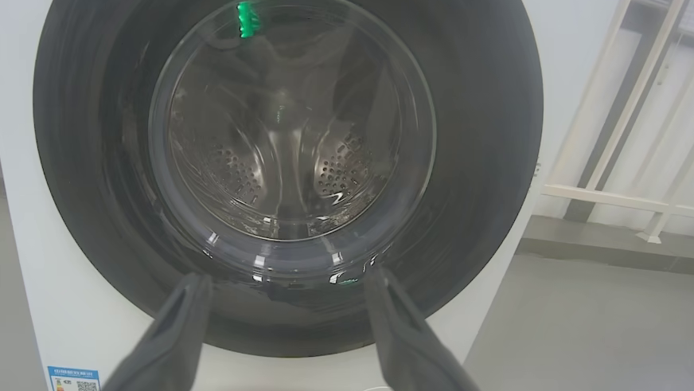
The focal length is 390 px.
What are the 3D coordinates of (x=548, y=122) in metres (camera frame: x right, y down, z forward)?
(0.210, -0.076, 0.441)

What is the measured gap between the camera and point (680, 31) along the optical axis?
120.7 centimetres

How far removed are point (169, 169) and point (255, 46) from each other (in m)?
0.155

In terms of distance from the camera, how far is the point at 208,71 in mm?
374

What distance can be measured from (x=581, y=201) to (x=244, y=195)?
143.5cm

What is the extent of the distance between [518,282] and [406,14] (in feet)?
3.431

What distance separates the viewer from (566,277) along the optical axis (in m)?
1.275

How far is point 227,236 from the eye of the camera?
0.451 m

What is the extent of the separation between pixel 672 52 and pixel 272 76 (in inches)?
53.35

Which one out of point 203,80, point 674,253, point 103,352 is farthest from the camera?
point 674,253

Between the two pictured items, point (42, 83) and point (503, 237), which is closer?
point (42, 83)

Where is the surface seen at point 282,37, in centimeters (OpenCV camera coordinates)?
(-6.2, -14.9, 37.2)

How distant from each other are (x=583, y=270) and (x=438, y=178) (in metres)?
1.173

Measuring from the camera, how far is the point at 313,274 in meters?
0.474

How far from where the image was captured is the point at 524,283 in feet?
3.939

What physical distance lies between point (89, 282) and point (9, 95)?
21.5 centimetres

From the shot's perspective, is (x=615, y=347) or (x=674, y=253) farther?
(x=674, y=253)

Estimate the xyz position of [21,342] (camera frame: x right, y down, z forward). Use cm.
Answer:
(-58.1, 26.5, 62.0)

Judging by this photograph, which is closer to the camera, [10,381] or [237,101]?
[237,101]

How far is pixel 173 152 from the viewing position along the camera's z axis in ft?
1.303

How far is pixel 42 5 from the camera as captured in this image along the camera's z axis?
0.301 m

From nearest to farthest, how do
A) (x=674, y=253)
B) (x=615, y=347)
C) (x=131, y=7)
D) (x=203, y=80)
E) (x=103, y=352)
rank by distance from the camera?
(x=131, y=7), (x=203, y=80), (x=103, y=352), (x=615, y=347), (x=674, y=253)

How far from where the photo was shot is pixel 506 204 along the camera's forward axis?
0.415m
